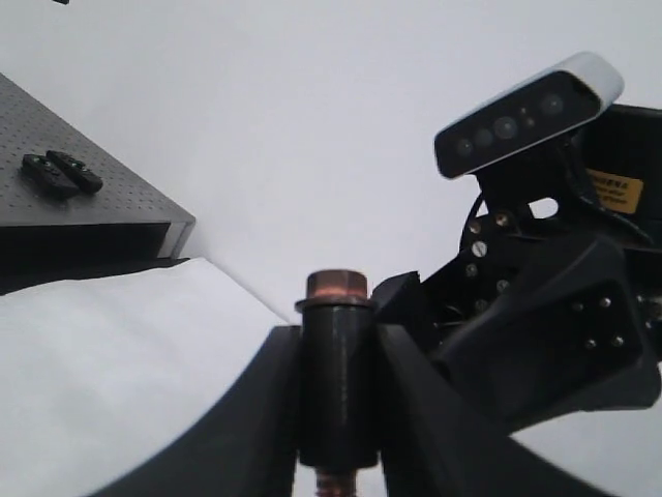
nearer to lens (pixel (185, 257) / the copper-coloured hex-head bolt at pixel (337, 286)):
The copper-coloured hex-head bolt at pixel (337, 286)
viewer distance to the short black cylindrical sleeve at pixel (337, 405):
10.3 centimeters
pixel (148, 210) or pixel (317, 441) nearer camera:
Pixel (317, 441)
depth reading for pixel (421, 172):
75.7 centimeters
measured depth of pixel (132, 379):
55.2 centimeters
range the short black cylindrical sleeve at pixel (337, 405) to the copper-coloured hex-head bolt at pixel (337, 286):
2.5 centimeters
pixel (36, 291) depth:
60.0 centimeters
